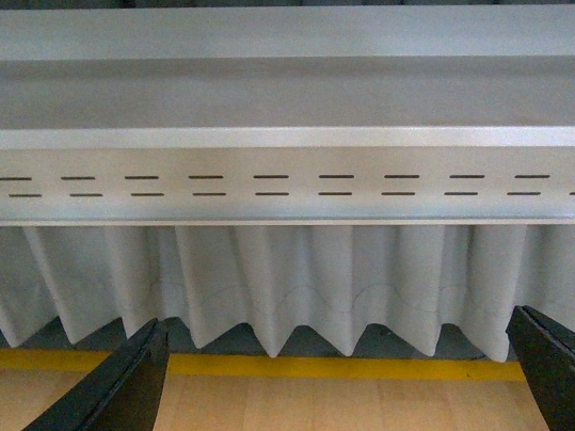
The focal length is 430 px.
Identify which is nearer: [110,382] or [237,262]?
[110,382]

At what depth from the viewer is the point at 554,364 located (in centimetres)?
8.2

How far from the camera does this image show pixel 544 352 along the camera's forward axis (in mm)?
85

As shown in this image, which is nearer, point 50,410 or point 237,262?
point 50,410

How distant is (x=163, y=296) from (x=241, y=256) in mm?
211

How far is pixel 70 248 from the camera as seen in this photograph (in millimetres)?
763

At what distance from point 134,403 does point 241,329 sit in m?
0.778

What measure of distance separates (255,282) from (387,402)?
0.308m

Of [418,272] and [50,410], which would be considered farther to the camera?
[418,272]

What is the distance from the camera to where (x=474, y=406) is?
0.709m

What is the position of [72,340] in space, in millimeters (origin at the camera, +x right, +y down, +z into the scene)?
(-394, 230, 766)

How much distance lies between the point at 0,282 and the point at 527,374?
890 mm

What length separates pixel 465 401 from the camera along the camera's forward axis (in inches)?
28.18

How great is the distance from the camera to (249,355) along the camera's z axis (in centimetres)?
78.7

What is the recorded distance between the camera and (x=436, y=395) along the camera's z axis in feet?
2.380

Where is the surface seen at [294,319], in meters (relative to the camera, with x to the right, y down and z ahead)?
(0.014, 0.199, 0.808)

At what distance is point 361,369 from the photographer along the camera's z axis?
767mm

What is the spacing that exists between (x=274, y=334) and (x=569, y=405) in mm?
729

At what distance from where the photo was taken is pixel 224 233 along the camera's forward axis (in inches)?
30.12

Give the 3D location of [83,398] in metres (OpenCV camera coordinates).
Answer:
(-0.035, 0.031, 0.071)

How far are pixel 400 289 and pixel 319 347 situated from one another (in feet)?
0.617
